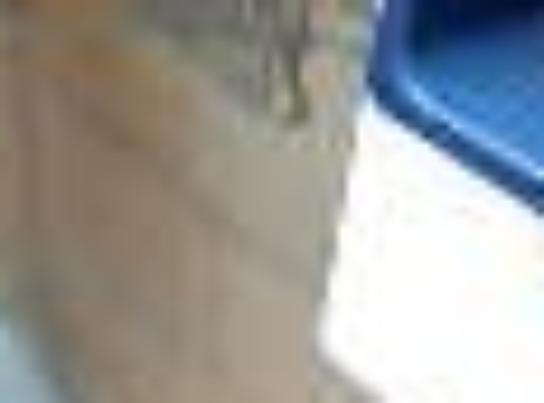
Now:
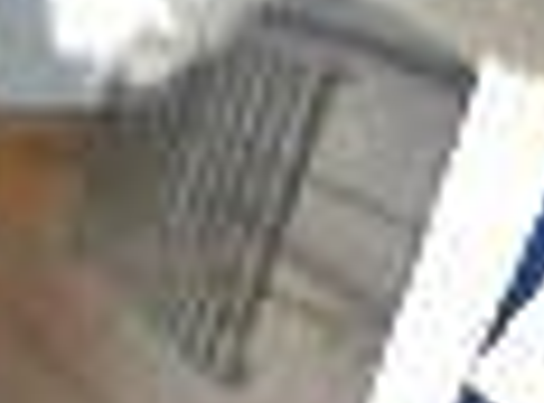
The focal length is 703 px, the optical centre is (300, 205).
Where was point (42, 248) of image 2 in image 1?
[110, 43]
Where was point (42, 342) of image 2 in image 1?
[123, 135]
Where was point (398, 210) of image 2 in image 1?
out of view
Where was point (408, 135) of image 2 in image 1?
out of view
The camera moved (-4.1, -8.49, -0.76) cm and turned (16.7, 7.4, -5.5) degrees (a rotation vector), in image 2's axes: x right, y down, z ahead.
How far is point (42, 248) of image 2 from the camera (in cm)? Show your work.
Same point in image 1: (110, 43)
Lens distortion: too large to triangulate
Depth: about 202.6 cm
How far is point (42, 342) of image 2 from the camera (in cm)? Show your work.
Same point in image 1: (123, 135)
Lens distortion: too large to triangulate
Depth: about 206.9 cm
